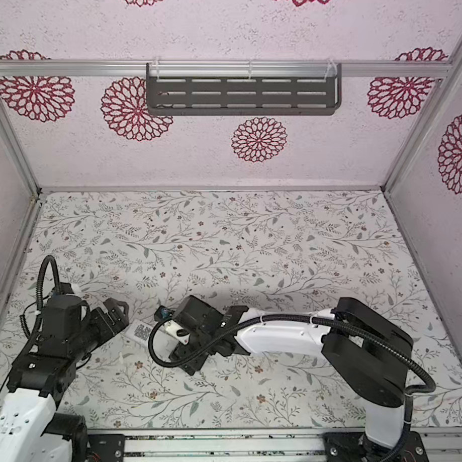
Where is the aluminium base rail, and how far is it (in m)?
(226, 455), 0.764 m
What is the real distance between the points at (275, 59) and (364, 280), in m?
0.629
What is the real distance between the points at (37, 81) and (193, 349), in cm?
78.6
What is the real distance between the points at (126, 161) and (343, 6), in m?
0.723
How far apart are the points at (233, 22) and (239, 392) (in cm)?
85.2
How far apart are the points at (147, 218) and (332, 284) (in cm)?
57.1
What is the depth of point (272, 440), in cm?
78.6
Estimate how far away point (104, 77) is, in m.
0.980
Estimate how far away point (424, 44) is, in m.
0.929
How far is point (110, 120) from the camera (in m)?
1.088
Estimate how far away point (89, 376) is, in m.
0.855
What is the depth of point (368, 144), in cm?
115.5
